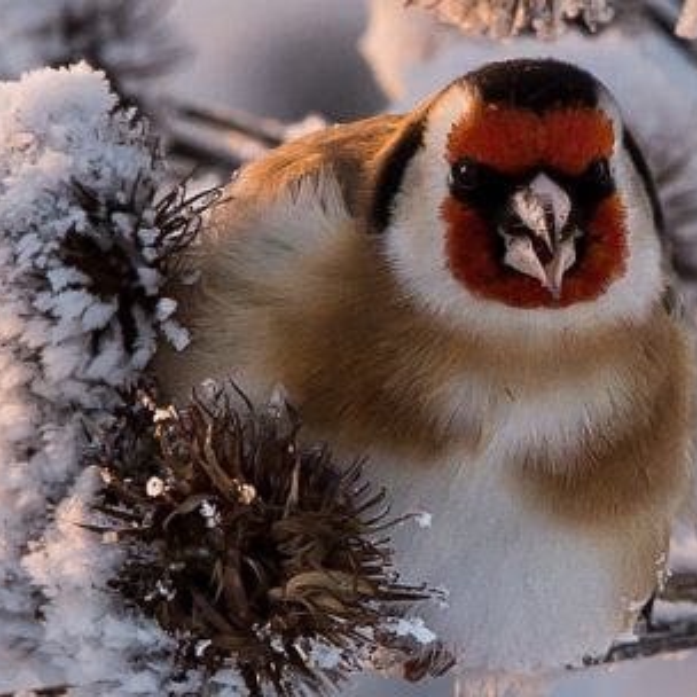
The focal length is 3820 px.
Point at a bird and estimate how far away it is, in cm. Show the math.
Position in the image: (471, 349)
Opposite edges: (354, 122), (622, 636)
Size in the image = sqrt((622 - 354)**2 + (636 - 122)**2) = 580 px
Real size ~ 6.2 cm
Distance from the camera = focal length * real size / size in the image = 3820 * 6.2 / 580 = 40.8 cm
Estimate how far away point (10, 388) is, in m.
0.369
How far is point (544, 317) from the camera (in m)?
0.409
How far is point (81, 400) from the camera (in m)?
0.371
